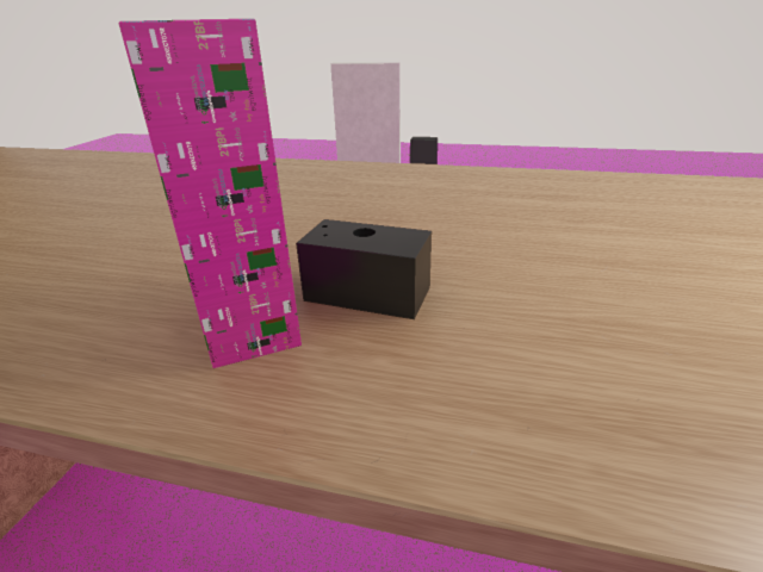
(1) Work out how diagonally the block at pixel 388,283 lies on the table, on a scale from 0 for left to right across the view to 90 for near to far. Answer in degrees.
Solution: 19 deg
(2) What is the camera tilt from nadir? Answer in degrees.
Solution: 60 deg
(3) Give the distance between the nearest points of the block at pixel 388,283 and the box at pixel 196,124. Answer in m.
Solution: 0.018 m
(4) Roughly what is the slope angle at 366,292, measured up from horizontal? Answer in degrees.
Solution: 90 deg
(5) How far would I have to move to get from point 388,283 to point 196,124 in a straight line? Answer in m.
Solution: 0.186 m
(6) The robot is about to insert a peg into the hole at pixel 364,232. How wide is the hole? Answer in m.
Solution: 0.021 m
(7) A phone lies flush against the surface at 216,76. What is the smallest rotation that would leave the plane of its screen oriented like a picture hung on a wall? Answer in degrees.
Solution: 0 deg
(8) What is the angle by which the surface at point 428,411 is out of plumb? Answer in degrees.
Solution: 90 deg
